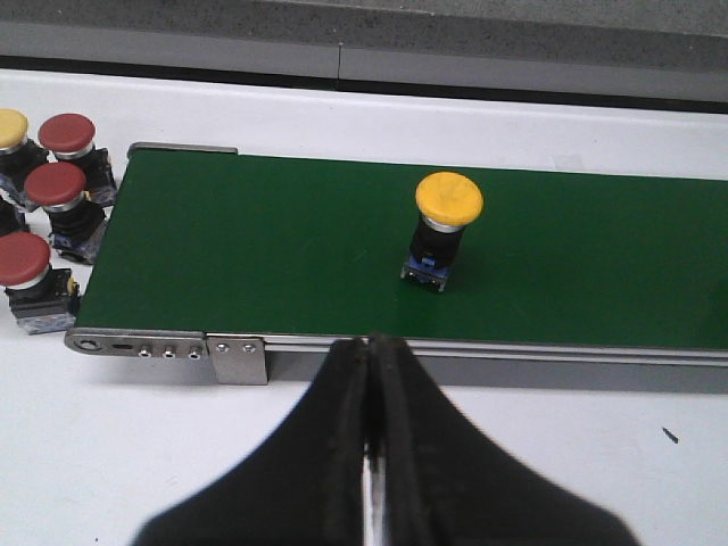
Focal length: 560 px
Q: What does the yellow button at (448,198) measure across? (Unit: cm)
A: 3.7 cm
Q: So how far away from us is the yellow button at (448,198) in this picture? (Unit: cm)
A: 30.8 cm
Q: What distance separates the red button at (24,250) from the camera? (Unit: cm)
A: 34.6 cm
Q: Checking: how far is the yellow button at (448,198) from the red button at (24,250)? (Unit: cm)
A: 26.0 cm
